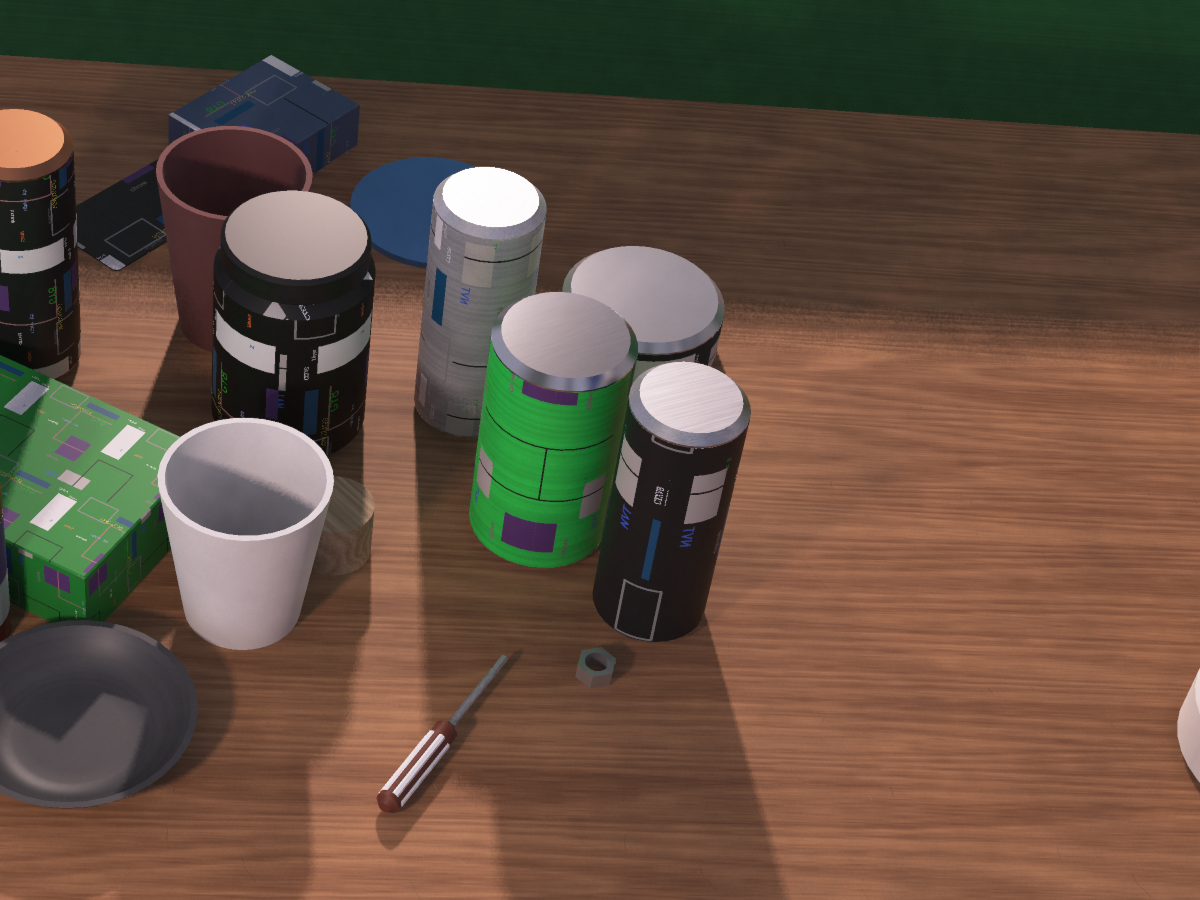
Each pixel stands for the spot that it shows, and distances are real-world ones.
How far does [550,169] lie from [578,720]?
0.403 meters

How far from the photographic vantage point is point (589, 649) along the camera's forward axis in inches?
40.81

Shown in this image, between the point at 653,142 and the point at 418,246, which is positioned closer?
the point at 418,246

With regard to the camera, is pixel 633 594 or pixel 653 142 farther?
pixel 653 142

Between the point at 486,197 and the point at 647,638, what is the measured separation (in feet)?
0.713

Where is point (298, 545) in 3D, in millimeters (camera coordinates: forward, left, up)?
(976, 129, -41)

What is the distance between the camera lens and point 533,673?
103.3cm

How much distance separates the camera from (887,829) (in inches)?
39.18

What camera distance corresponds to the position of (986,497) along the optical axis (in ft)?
3.790

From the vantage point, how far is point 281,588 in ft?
3.261

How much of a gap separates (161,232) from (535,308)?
287 mm

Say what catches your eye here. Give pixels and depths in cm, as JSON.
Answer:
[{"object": "can", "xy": [669, 500], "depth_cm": 98.7}]

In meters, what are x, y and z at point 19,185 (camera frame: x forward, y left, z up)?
(1.035, 0.263, 0.120)

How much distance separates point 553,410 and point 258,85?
37.2cm

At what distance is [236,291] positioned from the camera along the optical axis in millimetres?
1045

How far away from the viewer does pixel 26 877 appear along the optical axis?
92.2 cm

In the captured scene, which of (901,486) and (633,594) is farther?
(901,486)

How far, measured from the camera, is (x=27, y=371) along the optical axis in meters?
1.073
